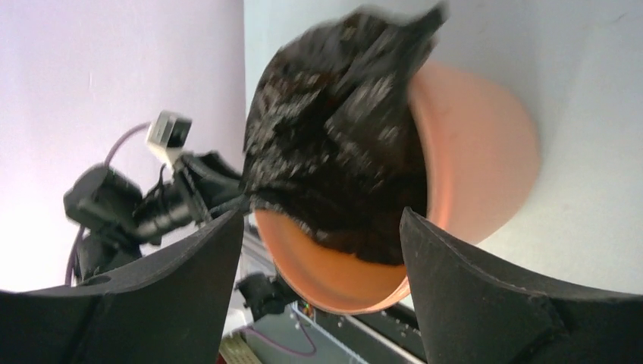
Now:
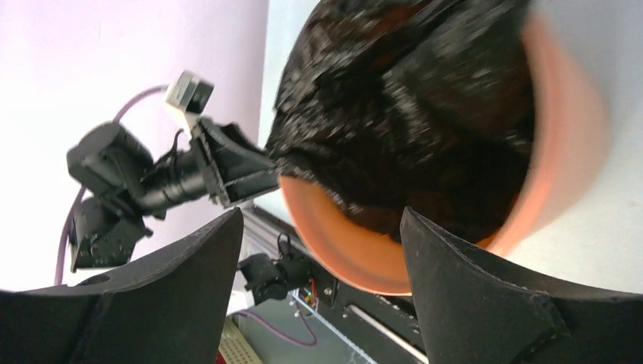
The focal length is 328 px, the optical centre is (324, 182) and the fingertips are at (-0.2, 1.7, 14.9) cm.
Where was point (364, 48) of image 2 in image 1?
[310, 99]
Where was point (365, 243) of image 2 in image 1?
[334, 264]
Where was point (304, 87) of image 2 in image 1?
[265, 133]
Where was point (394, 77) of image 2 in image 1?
[333, 124]
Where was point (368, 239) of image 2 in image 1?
[336, 260]
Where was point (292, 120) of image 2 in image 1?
[257, 163]
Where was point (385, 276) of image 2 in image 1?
[350, 294]
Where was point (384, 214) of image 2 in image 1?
[348, 237]
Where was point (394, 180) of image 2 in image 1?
[359, 203]
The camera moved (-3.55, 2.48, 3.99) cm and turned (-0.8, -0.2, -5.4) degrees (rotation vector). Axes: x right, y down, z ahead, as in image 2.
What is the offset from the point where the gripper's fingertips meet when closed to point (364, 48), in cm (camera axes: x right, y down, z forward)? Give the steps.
Same point in image 1: (310, 99)
Lens distortion: small
Without the rotation = (310, 99) rotated by (0.8, 0.2, 5.4) degrees = (319, 93)
Shift in x = 319 − 364 = -45 px
Pixels from centre = 319 − 324 = -5 px
Depth = (focal length × move right − pixels from centre × move ahead) / shift = (328 × (-3.55) − (-5) × 3.99) / (-45) = (-1164.4 − (-19.95)) / (-45) = -1144.45 / (-45) = 25.4 cm
Right of the camera = (x − centre x) × depth / focal length = (364 − 324) × 25.4 / 328 = 3.1 cm
Down from the camera = (y − centre y) × depth / focal length = (48 − 182) × 25.4 / 328 = -10.4 cm
Offset = (right, down, depth) − fingertips = (3.1, -10.4, 25.4) − (-0.2, 1.7, 14.9) = (3.3, -12.1, 10.5) cm
Between the fingers? no
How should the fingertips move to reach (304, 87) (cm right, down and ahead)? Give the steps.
Same point in image 1: (265, 133)
Lens distortion: small
Without the rotation = (265, 133) rotated by (0.8, 0.2, 5.4) degrees = (271, 123)
Shift in y = 123 − 87 = 36 px
Pixels from centre = 123 − 182 = -59 px
Depth = (focal length × move down − pixels from centre × move ahead) / shift = (328 × 2.48 − (-59) × 3.99) / 36 = (813.44 − (-235.41)) / 36 = 1048.85 / 36 = 29.1 cm
Right of the camera = (x − centre x) × depth / focal length = (304 − 324) × 29.1 / 328 = -1.8 cm
Down from the camera = (y − centre y) × depth / focal length = (87 − 182) × 29.1 / 328 = -8.4 cm
Offset = (right, down, depth) − fingertips = (-1.8, -8.4, 29.1) − (-0.2, 1.7, 14.9) = (-1.6, -10.1, 14.2) cm
Between the fingers? no
